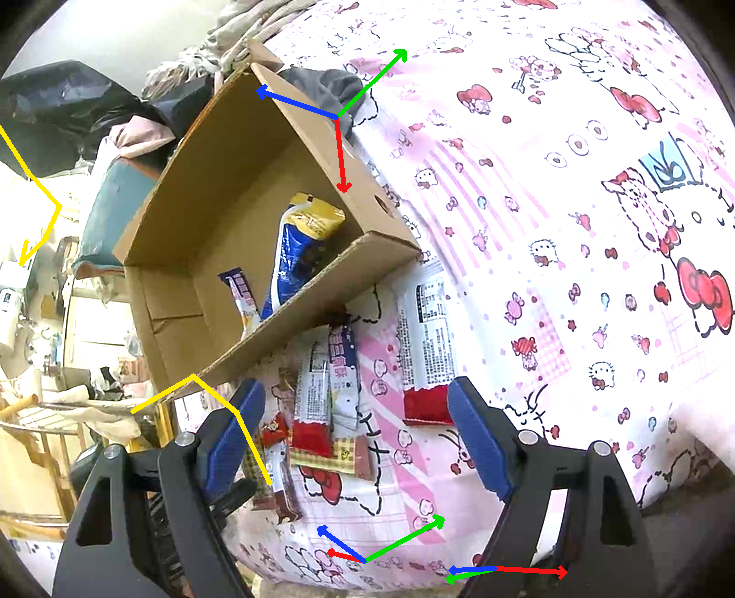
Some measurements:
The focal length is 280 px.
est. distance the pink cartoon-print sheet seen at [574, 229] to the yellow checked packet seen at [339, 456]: 22.6 centimetres
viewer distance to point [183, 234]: 28.9 centimetres
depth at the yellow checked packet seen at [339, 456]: 19.8 centimetres
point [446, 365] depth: 16.1 centimetres
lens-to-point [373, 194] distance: 16.5 centimetres
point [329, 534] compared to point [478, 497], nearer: point [478, 497]
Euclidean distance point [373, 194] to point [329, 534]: 27.9 centimetres
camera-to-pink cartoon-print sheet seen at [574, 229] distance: 12.6 centimetres
